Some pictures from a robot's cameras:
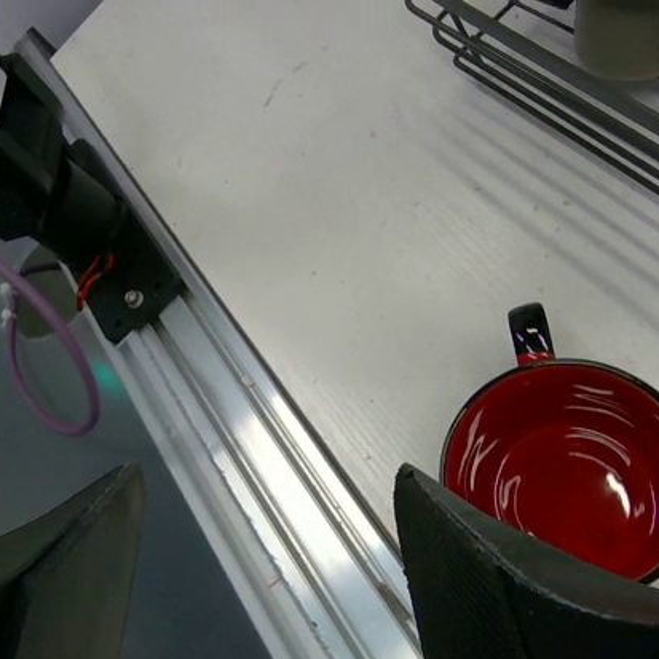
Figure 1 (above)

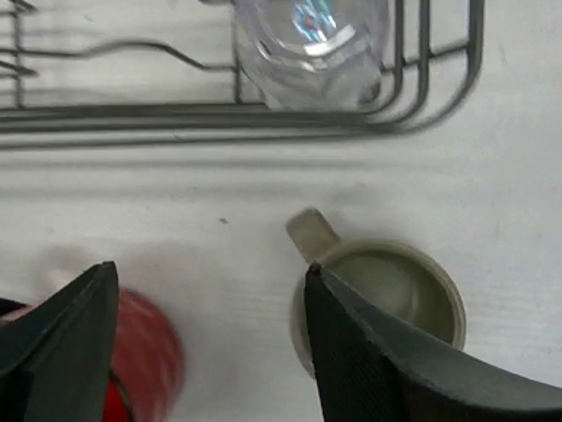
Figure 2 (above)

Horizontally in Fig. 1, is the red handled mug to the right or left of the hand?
Right
